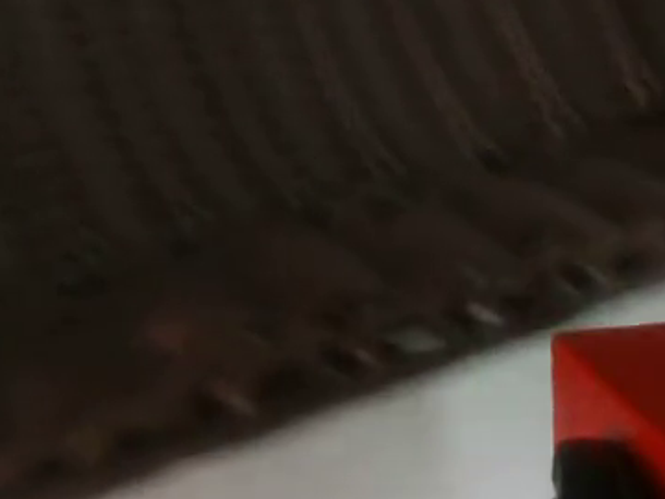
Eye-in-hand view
the point at (634, 431) depth from viewpoint: 11.3 cm.
direct distance the point at (566, 274)–the point at (159, 248): 8.5 cm.
the point at (433, 176) depth from viewpoint: 25.0 cm.
estimated 3D distance, the point at (455, 383) to the point at (362, 45): 8.0 cm.
